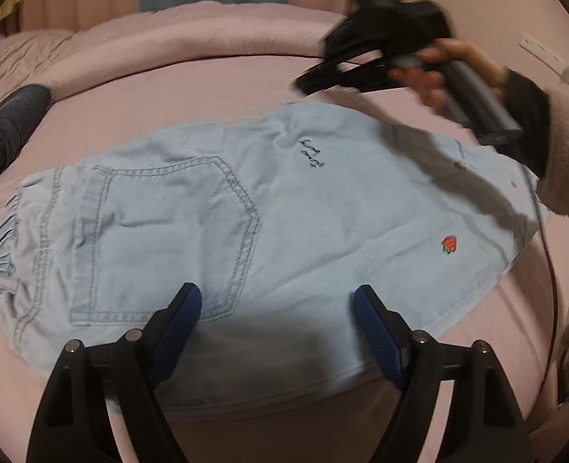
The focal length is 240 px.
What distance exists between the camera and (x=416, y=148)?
0.212 metres

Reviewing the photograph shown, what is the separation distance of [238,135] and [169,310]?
0.134m

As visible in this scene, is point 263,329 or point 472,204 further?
point 472,204

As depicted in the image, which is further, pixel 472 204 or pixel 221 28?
pixel 221 28

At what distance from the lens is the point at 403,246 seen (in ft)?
0.461

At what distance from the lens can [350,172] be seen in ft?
0.556

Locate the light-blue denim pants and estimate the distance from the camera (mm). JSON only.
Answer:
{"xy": [241, 235], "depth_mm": 127}

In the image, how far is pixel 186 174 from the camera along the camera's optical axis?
0.142 meters

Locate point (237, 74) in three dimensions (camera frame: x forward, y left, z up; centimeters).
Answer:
(29.7, 7.0, 23.4)

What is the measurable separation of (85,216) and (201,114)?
0.154 m

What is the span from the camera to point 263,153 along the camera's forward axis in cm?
16.5

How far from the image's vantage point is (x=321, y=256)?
0.129 meters

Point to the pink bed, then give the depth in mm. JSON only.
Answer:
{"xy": [210, 100], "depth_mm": 233}

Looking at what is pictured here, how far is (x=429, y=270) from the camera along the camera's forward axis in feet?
0.431

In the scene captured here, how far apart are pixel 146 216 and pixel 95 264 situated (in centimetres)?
4.3

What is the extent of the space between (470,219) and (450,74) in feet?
0.411

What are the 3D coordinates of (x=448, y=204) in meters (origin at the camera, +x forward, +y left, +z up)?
(0.172, -0.143, 0.022)

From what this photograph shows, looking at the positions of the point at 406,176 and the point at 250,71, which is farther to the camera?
the point at 250,71

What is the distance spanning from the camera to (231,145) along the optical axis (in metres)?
0.161
